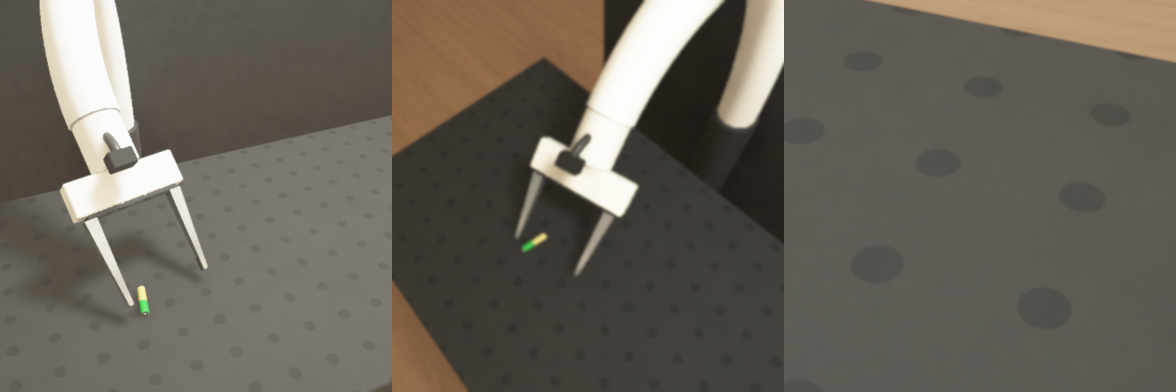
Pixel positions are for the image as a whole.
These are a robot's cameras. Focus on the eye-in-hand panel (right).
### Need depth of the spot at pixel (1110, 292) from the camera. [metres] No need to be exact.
Roughly 0.22m.

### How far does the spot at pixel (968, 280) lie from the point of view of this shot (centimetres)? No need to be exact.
I'd say 22cm.

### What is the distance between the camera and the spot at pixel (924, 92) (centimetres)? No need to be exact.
About 29cm from the camera.

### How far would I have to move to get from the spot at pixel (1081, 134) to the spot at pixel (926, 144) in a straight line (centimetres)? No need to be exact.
That's roughly 6cm.

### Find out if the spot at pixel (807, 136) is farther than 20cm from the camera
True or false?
true

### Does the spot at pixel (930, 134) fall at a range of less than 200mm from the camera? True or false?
false

